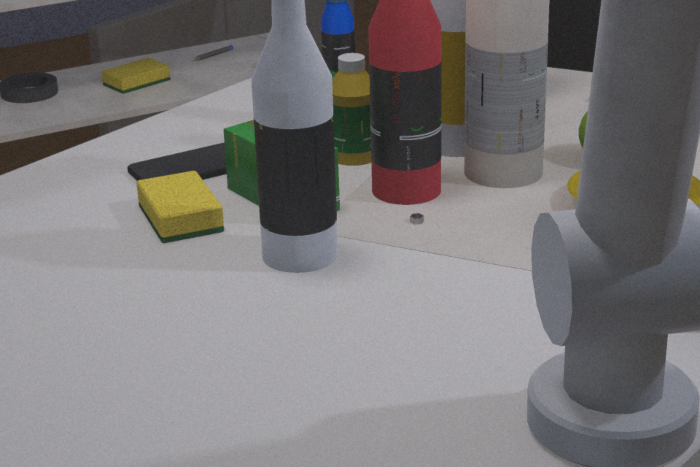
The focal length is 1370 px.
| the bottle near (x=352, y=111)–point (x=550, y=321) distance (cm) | 57 |
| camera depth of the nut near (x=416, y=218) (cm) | 142 |
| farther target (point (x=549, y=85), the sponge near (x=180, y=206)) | point (x=549, y=85) |
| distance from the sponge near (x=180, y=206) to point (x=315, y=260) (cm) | 17 |
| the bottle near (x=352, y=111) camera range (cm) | 154 |
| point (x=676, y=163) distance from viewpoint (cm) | 93 |
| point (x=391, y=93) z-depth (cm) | 141 |
